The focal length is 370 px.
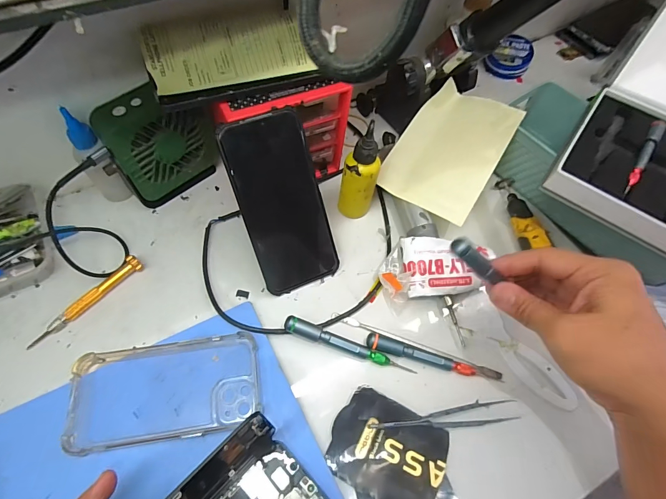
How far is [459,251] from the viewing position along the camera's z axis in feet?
0.908

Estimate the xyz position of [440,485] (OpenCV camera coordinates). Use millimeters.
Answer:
(84, 187, 294)

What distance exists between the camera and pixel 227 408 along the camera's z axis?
29.8 cm

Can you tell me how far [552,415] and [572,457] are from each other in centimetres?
3.2

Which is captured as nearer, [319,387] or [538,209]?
[319,387]

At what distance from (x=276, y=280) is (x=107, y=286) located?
0.160 m

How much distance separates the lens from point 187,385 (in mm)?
301

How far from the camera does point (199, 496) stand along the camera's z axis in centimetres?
26.7

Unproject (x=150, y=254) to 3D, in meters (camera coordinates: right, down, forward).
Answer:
(-0.190, 0.005, 0.367)

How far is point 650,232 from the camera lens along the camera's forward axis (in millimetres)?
327

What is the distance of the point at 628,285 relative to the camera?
248mm

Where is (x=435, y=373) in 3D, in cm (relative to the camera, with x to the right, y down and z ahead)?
(9.2, 11.3, 33.9)

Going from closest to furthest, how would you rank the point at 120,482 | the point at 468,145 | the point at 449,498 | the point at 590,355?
the point at 590,355 < the point at 120,482 < the point at 449,498 < the point at 468,145

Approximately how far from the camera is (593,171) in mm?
357

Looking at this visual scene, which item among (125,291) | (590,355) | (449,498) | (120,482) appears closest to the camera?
(590,355)

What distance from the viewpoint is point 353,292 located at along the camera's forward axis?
1.213 ft

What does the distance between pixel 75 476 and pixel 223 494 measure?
0.112m

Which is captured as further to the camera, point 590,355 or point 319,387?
point 319,387

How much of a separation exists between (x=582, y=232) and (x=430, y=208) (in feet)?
0.561

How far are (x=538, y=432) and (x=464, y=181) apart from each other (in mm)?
241

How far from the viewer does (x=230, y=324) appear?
1.091 ft

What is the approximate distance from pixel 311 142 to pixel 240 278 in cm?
17.0

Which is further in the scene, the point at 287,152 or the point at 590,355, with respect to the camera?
the point at 287,152
